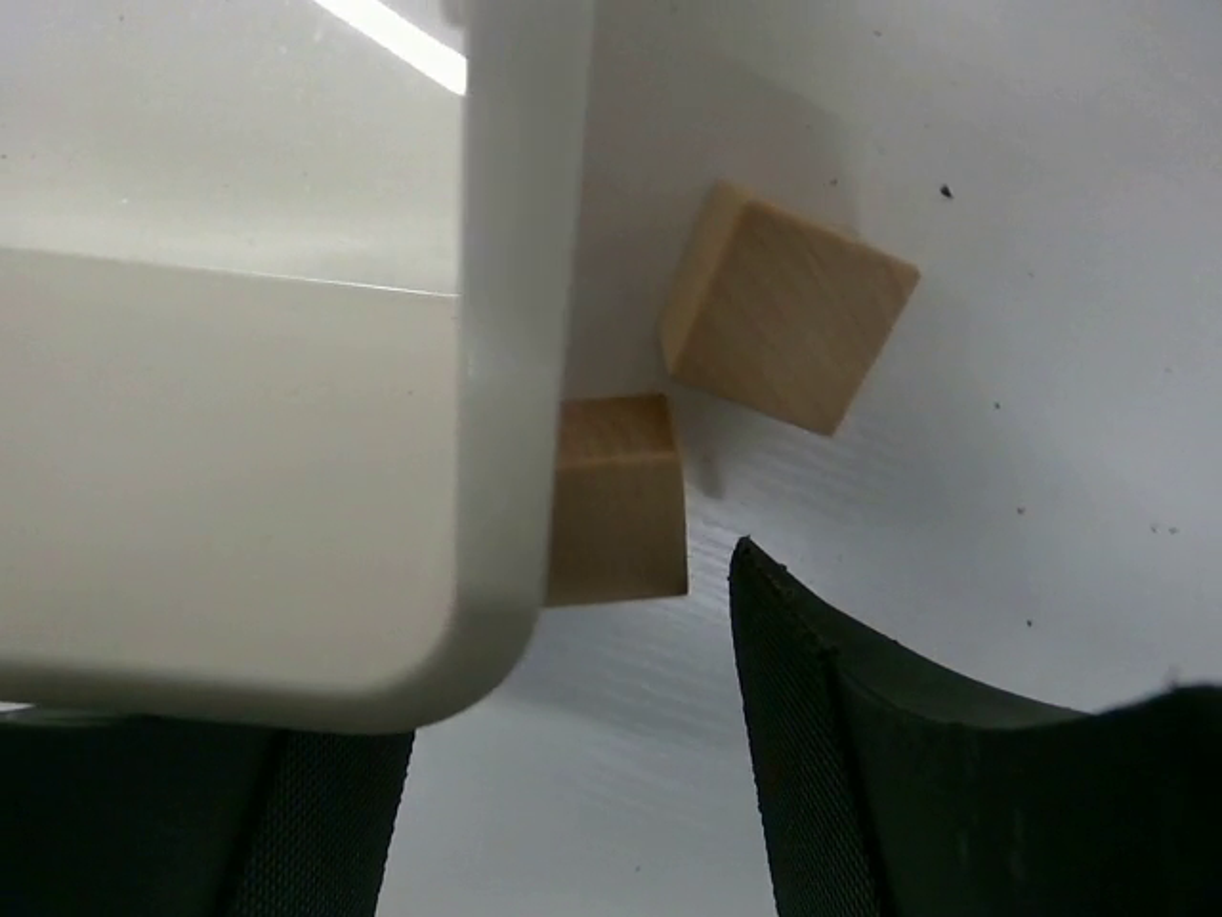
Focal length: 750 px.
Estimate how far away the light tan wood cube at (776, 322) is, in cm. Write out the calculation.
True span ≈ 3.0 cm
Opposite edges: (743, 403), (818, 225)
Apparent span = √((818 − 743)² + (403 − 225)²) = 193 px
Distance from the camera = focal length × true span / apparent span = 750 × 3.0 / 193 = 11.7 cm
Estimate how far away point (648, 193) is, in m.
0.14
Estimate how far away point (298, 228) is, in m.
0.14
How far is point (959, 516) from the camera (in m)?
0.17
